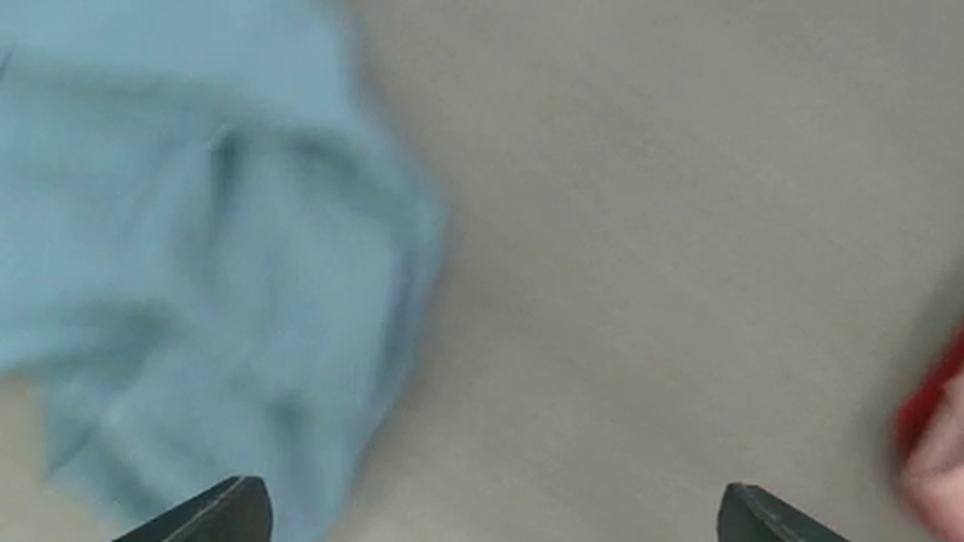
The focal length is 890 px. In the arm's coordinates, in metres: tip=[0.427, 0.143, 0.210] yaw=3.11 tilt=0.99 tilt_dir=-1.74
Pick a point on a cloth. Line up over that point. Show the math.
Cloth: at (89, 157)
Going straight down, the gripper lands at: (389, 489)
Error right in the image: about -0.113 m
Error up in the image: about 0.119 m
Image right, in the arm's axes = (cos(yaw), sin(yaw)) = (cos(3.11), sin(3.11)) = (-1.000, 0.032)
Image up, in the arm's axes = (-sin(yaw), cos(yaw)) = (-0.032, -1.000)
Move = error right * image right + error up * image up = -0.113 * (-1.000, 0.032) + 0.119 * (-0.032, -1.000) = (0.109, -0.123) m
Target = tip + move = (0.427, 0.143) + (0.109, -0.123) = (0.536, 0.020) m
Length of the move = sqrt(0.109^2 + (-0.123)^2) = 0.164 m
Already lined up (within 0.02 m)? 0.164 >= 0.02, so no
